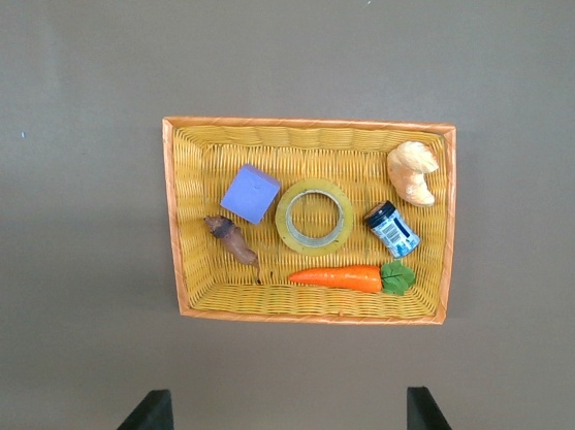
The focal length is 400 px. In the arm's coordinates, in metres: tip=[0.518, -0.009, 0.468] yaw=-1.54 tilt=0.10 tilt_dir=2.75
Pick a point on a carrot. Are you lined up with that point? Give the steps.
Carrot: pixel (359, 277)
Going straight down, the gripper lands at: (319, 225)
Error right in the image ≈ 0.061 m
Error up in the image ≈ -0.077 m
Image right, in the arm's axes = (cos(yaw), sin(yaw)) = (cos(-1.54), sin(-1.54)) = (0.031, -1.000)
Image up, in the arm's axes = (-sin(yaw), cos(yaw)) = (1.000, 0.031)
Move = error right · image right + error up · image up = 0.061 · (0.031, -1.000) + (-0.077) · (1.000, 0.031) = (-0.075, -0.063) m
Goal = tip + move = (0.518, -0.009) + (-0.075, -0.063) = (0.443, -0.072) m
Length of the move = √((-0.075)² + (-0.063)²) = 0.098 m
Lined up (within 0.02 m)? 0.098 ≥ 0.02, so no
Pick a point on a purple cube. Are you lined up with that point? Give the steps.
Purple cube: pixel (249, 196)
Going straight down, the gripper lands at: (319, 225)
Error right in the image ≈ -0.094 m
Error up in the image ≈ 0.051 m
Image right, in the arm's axes = (cos(yaw), sin(yaw)) = (cos(-1.54), sin(-1.54)) = (0.031, -1.000)
Image up, in the arm's axes = (-sin(yaw), cos(yaw)) = (1.000, 0.031)
Move = error right · image right + error up · image up = -0.094 · (0.031, -1.000) + 0.051 · (1.000, 0.031) = (0.048, 0.096) m
Goal = tip + move = (0.518, -0.009) + (0.048, 0.096) = (0.566, 0.087) m
Length of the move = √(0.048² + 0.096²) = 0.107 m
Lined up (within 0.02 m)? 0.107 ≥ 0.02, so no
